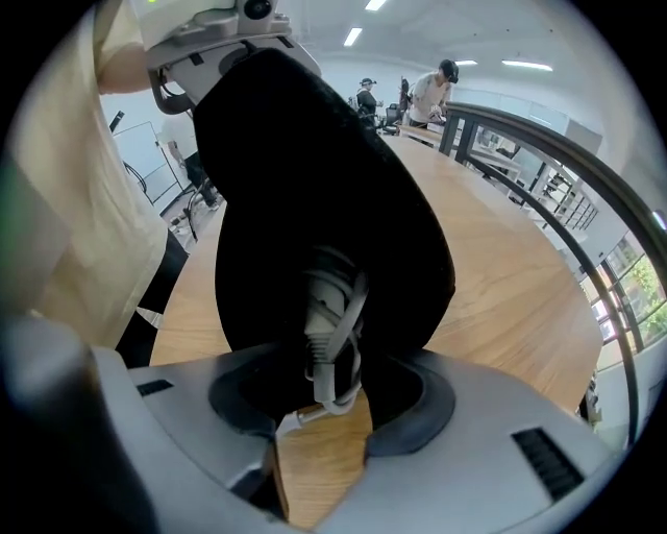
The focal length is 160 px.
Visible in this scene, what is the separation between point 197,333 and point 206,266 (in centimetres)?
10.3

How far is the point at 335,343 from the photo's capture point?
86 millimetres

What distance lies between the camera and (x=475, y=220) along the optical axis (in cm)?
24.2

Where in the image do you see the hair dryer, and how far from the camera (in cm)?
(330, 328), 9.0 cm

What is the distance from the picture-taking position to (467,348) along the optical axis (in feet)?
0.383

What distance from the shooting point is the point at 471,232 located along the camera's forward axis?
0.221 meters

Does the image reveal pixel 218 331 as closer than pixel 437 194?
Yes

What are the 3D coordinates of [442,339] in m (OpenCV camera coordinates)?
(0.107, 0.075, 0.127)

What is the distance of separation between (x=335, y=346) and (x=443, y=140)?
1.094m

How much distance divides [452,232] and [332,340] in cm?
25.9

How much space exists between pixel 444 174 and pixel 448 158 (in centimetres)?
27.7

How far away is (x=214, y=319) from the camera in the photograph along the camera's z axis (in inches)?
5.88

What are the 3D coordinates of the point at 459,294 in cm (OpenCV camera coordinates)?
(14.8, 3.8, 15.4)

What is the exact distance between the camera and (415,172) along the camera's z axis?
385 millimetres

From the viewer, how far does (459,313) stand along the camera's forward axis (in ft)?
0.462

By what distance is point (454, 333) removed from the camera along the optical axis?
0.422ft
